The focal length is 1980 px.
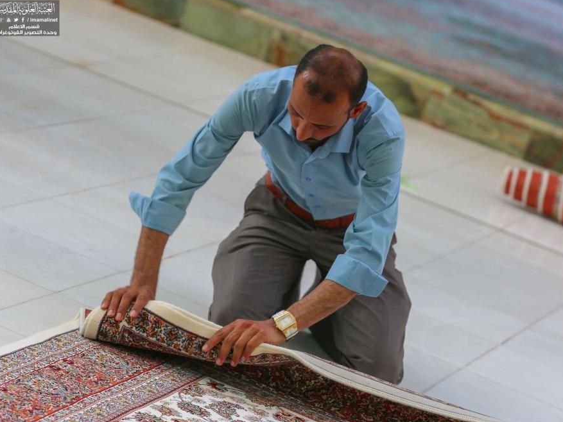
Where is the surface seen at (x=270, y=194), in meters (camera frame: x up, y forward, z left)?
(0.05, 6.02, 0.03)

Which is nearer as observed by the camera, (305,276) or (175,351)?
(175,351)

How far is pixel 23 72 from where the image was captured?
1005cm

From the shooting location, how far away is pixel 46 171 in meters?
7.62

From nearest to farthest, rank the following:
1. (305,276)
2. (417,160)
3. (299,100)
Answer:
(299,100)
(305,276)
(417,160)

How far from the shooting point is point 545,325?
24.5ft

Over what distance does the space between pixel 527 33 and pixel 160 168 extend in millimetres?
7594

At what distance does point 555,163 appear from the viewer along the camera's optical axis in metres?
12.6

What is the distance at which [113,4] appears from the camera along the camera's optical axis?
1445cm

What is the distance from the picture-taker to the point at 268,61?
45.6 ft

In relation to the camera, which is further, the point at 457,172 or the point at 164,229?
the point at 457,172

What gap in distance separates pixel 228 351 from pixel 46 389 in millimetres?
529

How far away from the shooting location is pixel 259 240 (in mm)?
5871

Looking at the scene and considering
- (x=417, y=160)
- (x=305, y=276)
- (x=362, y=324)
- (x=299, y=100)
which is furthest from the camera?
(x=417, y=160)

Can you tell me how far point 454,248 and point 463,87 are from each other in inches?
188

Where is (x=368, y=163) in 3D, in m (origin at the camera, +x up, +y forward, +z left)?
(0.12, 5.03, -0.22)

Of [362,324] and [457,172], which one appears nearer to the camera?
[362,324]

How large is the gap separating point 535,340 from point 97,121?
2947 mm

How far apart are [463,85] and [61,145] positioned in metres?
5.53

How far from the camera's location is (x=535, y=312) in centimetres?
769

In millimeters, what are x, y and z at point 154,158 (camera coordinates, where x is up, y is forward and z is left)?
(230, 8729, 559)

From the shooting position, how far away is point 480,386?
6168 millimetres

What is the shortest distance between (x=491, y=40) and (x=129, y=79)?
492cm
